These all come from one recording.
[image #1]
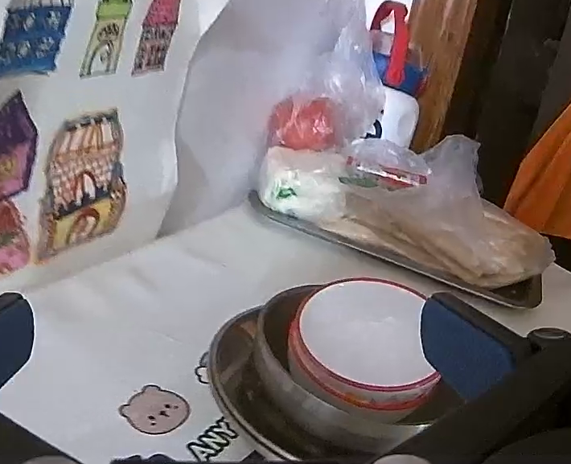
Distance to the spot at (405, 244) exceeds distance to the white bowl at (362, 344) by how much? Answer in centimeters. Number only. 24.5
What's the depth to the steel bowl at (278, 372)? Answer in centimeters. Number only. 29.2
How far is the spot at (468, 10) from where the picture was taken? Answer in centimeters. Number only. 66.4
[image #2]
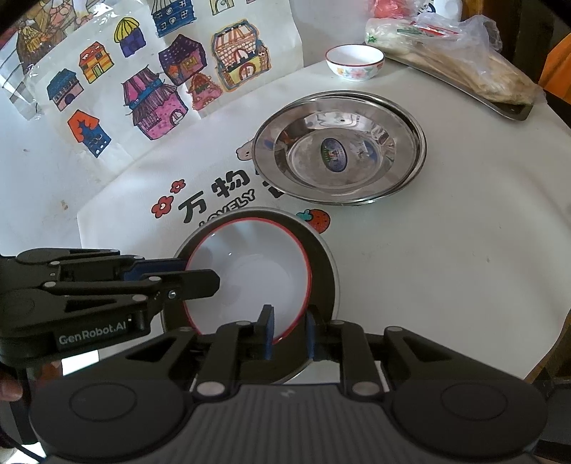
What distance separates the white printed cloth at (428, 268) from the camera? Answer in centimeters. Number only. 19.6
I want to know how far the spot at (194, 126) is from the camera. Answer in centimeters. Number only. 35.3
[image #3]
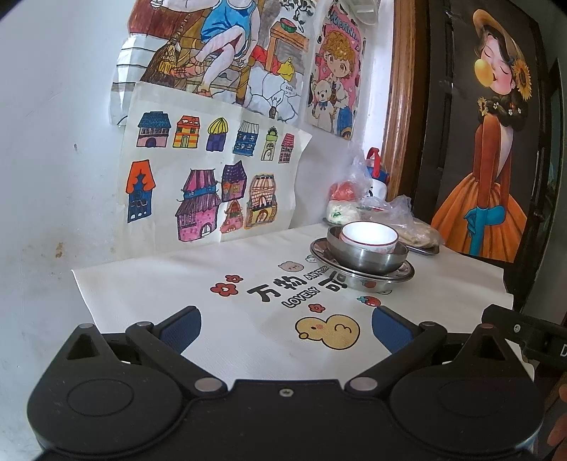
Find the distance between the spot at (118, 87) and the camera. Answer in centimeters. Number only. 23.0
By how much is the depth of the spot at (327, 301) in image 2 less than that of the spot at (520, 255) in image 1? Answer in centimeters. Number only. 41.1
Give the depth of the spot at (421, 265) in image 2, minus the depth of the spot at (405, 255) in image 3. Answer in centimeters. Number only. -15.4
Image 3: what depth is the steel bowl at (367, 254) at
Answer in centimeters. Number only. 34.5
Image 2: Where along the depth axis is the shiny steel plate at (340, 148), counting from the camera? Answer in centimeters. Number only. 25.9
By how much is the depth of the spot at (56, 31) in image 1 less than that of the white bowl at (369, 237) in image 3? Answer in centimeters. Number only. 5.8
